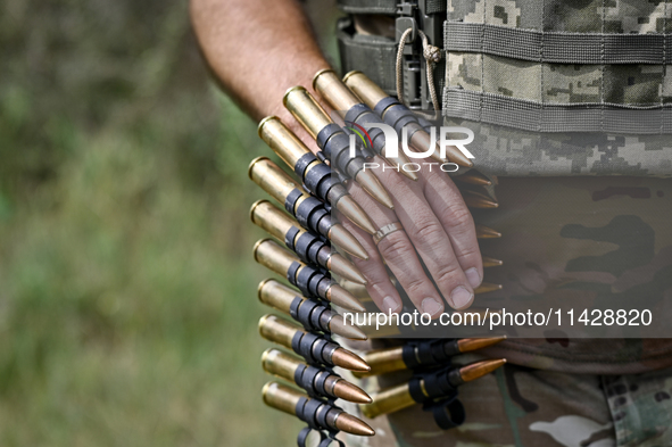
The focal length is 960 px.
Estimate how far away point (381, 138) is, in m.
0.411
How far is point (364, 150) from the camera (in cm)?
41.4
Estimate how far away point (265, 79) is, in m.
0.497
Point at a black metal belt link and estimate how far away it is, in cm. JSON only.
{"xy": [438, 397], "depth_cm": 46.1}
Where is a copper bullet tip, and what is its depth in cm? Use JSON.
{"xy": [478, 342], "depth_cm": 44.1}
